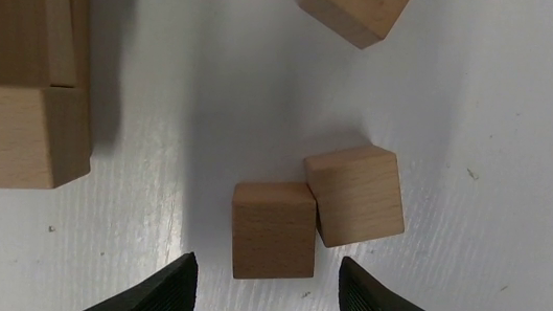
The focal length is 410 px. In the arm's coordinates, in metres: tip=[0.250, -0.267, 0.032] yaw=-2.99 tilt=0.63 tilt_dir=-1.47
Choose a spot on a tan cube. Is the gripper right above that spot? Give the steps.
Tan cube: pixel (274, 229)
Going straight down, the gripper lands at: (265, 263)
Offset right in the image ≈ 0.003 m
Offset up in the image ≈ 0.014 m
Image right, in the arm's axes = (cos(yaw), sin(yaw)) = (cos(-2.99), sin(-2.99)) = (-0.989, -0.151)
Image up, in the arm's axes = (-sin(yaw), cos(yaw)) = (0.151, -0.989)
Move = offset right * image right + offset up * image up = 0.003 * (-0.989, -0.151) + 0.014 * (0.151, -0.989) = (-0.001, -0.014) m
New position = tip + move = (0.250, -0.267) + (-0.001, -0.014) = (0.249, -0.281) m
Distance to move = sqrt((-0.001)^2 + (-0.014)^2) = 0.014 m
Lined up (within 0.02 m)? 0.014 < 0.02, so yes
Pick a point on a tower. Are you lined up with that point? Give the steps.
Tower: pixel (13, 75)
Going straight down, the gripper lands at: (265, 263)
Offset right in the image ≈ -0.061 m
Offset up in the image ≈ 0.062 m
Image right, in the arm's axes = (cos(yaw), sin(yaw)) = (cos(-2.99), sin(-2.99)) = (-0.989, -0.151)
Image up, in the arm's axes = (-sin(yaw), cos(yaw)) = (0.151, -0.989)
Move = offset right * image right + offset up * image up = -0.061 * (-0.989, -0.151) + 0.062 * (0.151, -0.989) = (0.070, -0.052) m
New position = tip + move = (0.250, -0.267) + (0.070, -0.052) = (0.320, -0.319) m
Distance to move = sqrt(0.070^2 + (-0.052)^2) = 0.087 m
Lined up (within 0.02 m)? 0.087 >= 0.02, so no
